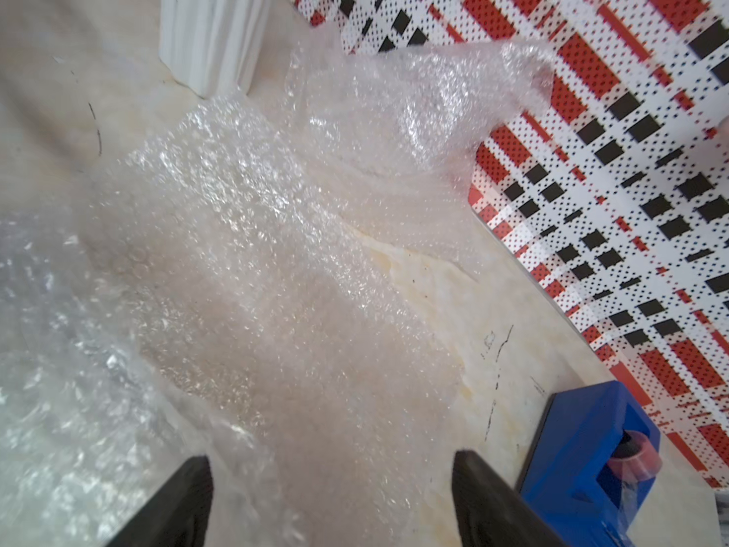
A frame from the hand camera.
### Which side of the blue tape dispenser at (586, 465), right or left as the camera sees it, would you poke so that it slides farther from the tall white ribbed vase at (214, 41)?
left

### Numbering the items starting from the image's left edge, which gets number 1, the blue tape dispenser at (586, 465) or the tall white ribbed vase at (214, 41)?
the tall white ribbed vase

